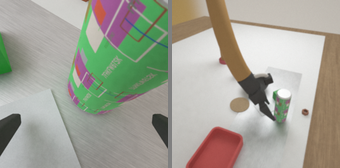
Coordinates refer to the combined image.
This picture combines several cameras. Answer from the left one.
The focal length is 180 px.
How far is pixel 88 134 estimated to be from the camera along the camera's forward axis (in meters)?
0.154

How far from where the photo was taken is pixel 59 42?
0.578ft

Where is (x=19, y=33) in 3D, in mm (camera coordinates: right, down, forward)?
(-62, -49, 172)

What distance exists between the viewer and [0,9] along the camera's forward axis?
0.176 m

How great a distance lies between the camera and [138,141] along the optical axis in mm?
159

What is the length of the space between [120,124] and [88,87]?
0.074 m

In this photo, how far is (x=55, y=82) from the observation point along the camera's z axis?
0.163 metres

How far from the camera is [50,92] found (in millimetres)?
156

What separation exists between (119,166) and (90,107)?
60mm

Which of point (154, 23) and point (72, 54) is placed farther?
point (72, 54)

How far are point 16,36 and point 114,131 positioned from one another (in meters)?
0.127

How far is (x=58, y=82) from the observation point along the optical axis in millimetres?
163

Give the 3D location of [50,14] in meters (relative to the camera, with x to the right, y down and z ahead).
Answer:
(-0.034, -0.071, 0.184)

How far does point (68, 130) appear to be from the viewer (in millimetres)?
152

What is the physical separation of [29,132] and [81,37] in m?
0.094
